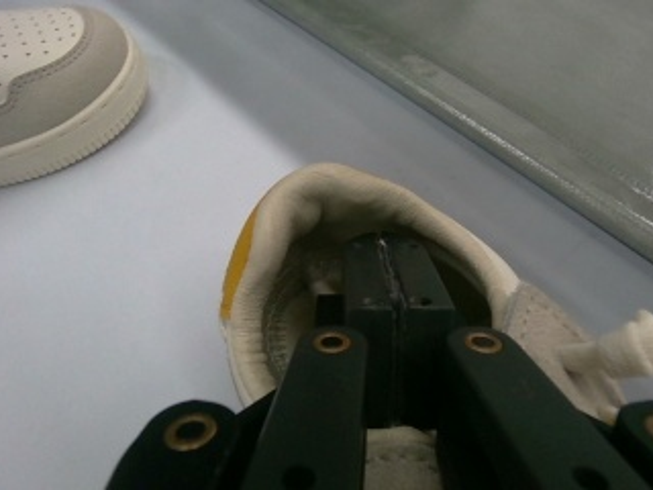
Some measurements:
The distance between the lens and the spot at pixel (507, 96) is 19.2 centimetres.
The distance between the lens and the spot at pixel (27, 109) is 16.6 centimetres.
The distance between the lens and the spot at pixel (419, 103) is 19.5 centimetres.
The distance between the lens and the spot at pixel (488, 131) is 18.0 centimetres.
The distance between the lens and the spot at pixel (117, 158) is 19.1 centimetres.
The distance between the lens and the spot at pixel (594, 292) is 14.6 centimetres.
